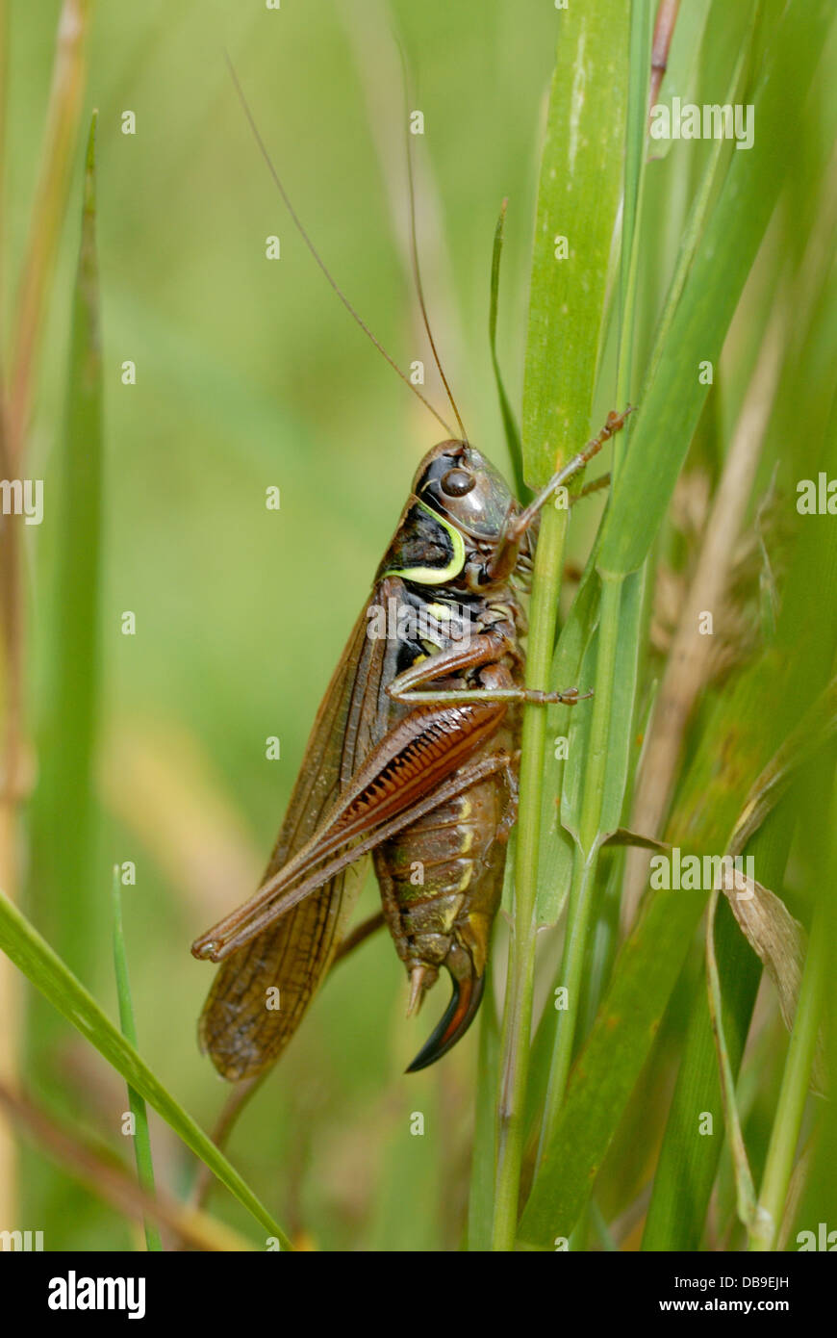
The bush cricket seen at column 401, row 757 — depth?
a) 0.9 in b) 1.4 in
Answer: b)
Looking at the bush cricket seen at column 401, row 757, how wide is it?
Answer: 0.3 in
